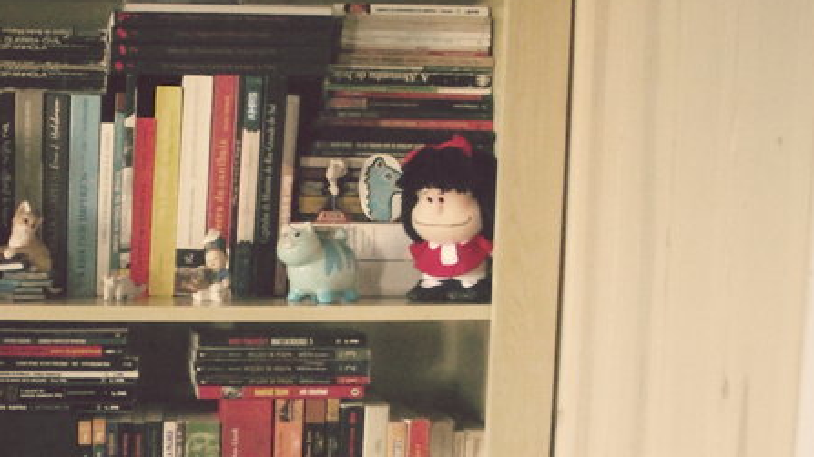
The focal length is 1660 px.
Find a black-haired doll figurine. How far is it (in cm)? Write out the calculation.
Pixel: (450, 221)
Edges: (450, 137), (456, 303)
Size in pixels = sqrt((456 - 450)^2 + (303 - 137)^2) = 166 px
True size ≈ 16.9 cm
Depth = focal length * true size / size in pixels = 1660 * 16.9 / 166 = 169.0 cm
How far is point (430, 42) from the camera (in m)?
1.722
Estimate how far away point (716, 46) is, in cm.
134.5
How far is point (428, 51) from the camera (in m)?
1.723
